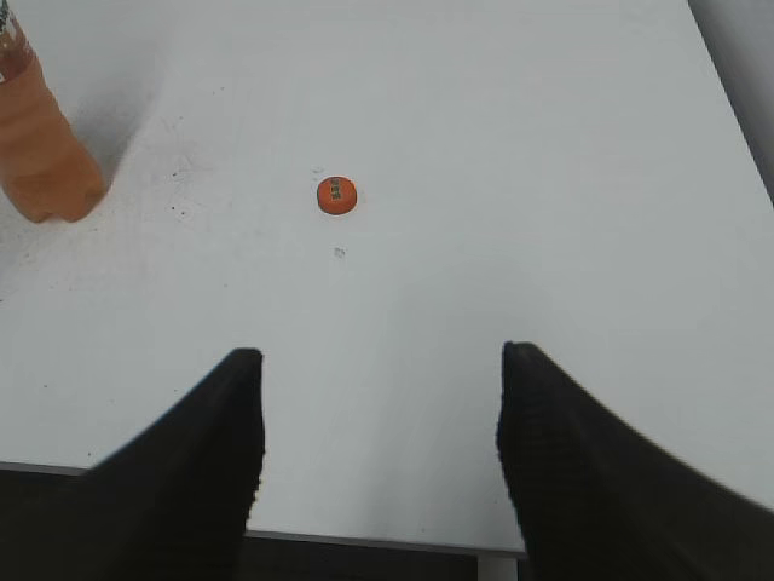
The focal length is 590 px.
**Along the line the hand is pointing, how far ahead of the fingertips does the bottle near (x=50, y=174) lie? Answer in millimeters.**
298 millimeters

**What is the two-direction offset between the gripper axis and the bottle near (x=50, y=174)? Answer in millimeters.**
218 millimeters left, 36 millimeters down

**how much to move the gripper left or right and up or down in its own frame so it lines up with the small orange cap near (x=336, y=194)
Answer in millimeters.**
29 millimeters left, 58 millimeters down

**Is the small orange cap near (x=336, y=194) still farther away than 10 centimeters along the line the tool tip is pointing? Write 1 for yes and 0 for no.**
1

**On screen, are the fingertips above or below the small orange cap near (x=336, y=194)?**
below

